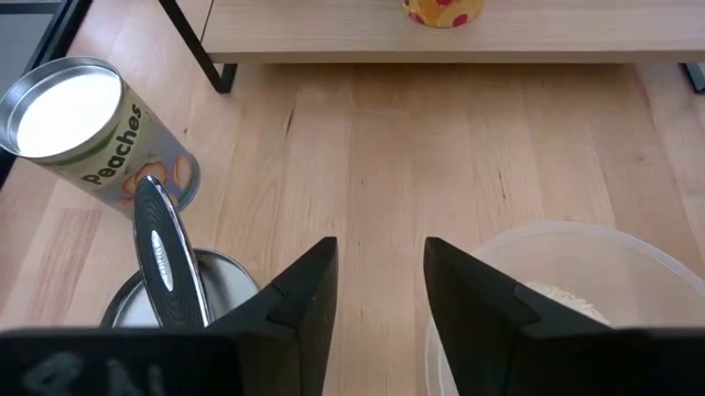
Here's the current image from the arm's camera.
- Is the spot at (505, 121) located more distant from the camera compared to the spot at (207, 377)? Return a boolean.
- True
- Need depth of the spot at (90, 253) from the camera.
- ~26 cm
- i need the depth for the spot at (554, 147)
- ~27 cm
